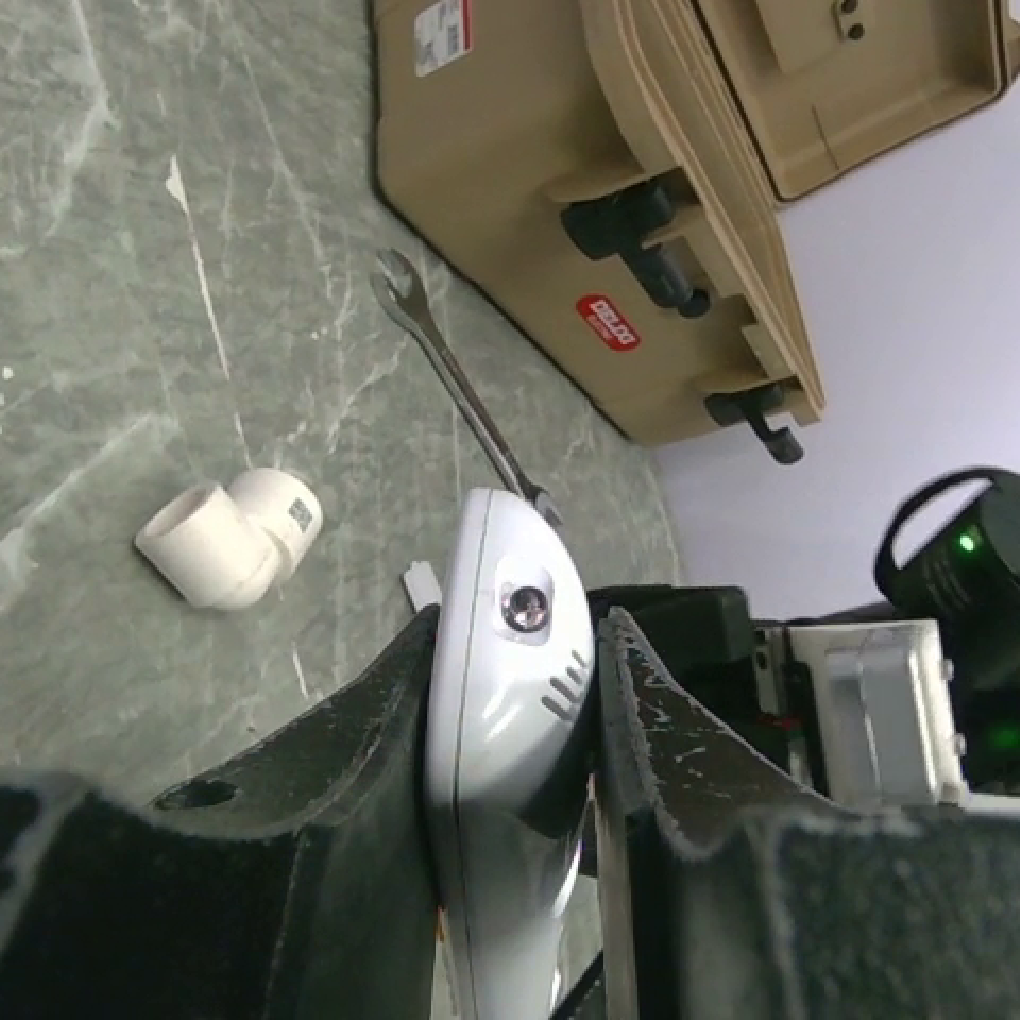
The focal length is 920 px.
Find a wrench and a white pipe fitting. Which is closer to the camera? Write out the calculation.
Wrench: at (398, 285), depth ≈ 53.0 cm
White pipe fitting: at (228, 540), depth ≈ 31.1 cm
Compare the depths: 31.1 < 53.0
Closer: white pipe fitting
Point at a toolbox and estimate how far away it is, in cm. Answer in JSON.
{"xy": [604, 128], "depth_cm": 49.2}
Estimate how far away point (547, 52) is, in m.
0.491
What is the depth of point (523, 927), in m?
0.114
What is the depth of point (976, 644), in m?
0.302
